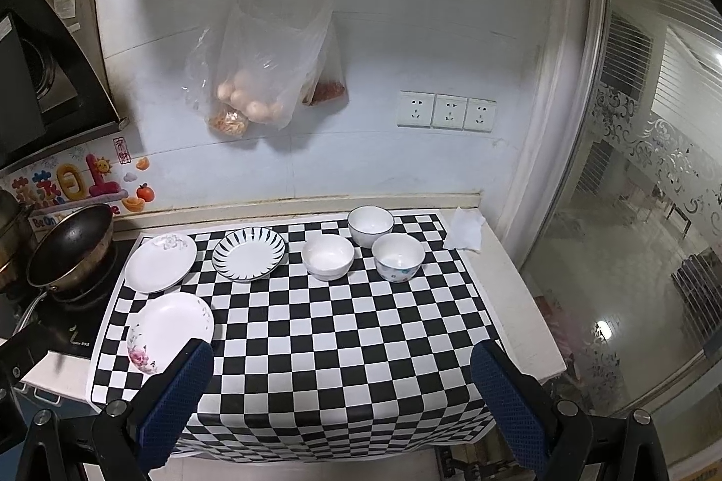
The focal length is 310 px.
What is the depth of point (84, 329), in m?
0.502
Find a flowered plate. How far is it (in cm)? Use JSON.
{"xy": [171, 331], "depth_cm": 53.1}
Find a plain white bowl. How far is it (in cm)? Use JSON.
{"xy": [328, 256], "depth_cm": 65.4}
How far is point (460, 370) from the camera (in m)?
0.482
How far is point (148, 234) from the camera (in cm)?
75.1
